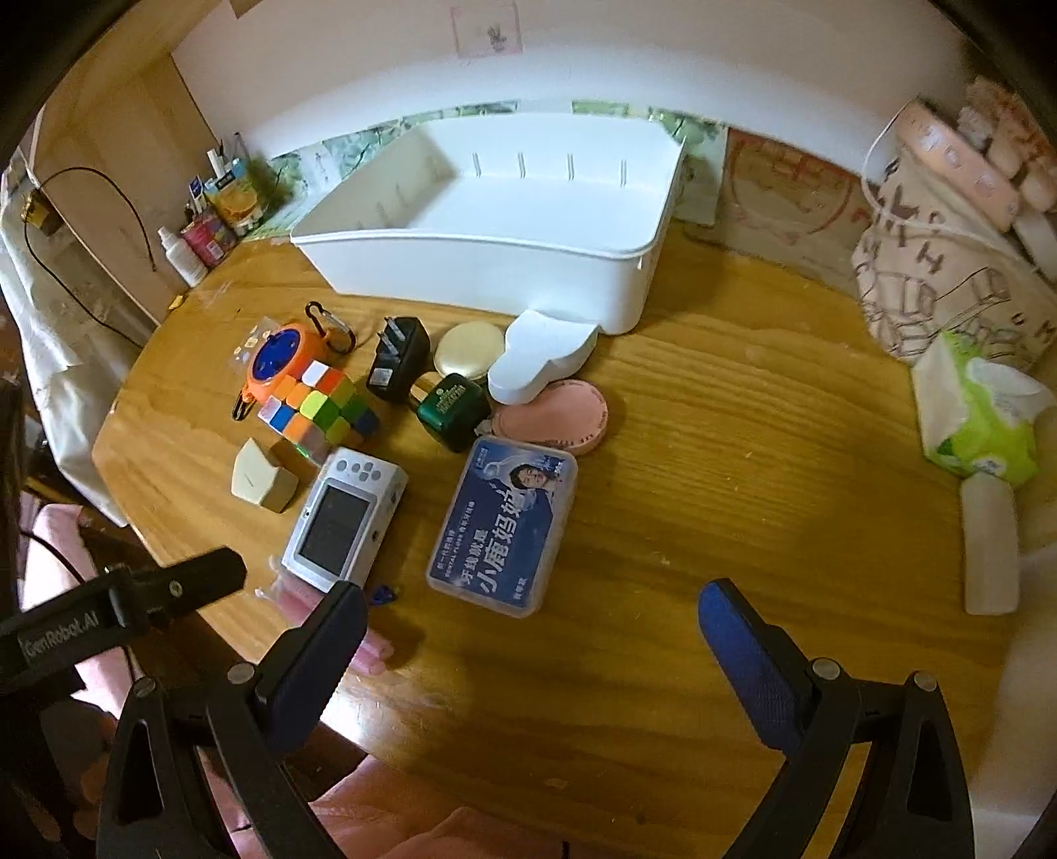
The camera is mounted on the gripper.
direction to move the beige block at (261, 479) to reach the empty white bin at (503, 219), left or right: right
If the green box at (454, 407) were picked up and set down at the orange round tape, it would have traveled across the image to the left.
Given the location of the blue card case at (505, 522), the move that brings the beige block at (261, 479) there in camera terms is 19.4 centimetres to the right, 2.4 centimetres down and 2.4 centimetres back.
To place the colour cube at (317, 410) at the empty white bin at (503, 219), the robot would have to move it horizontally to the right in the image.
The answer for where the black charger is vertically in the image relative to the blue card case at (505, 522) is up.
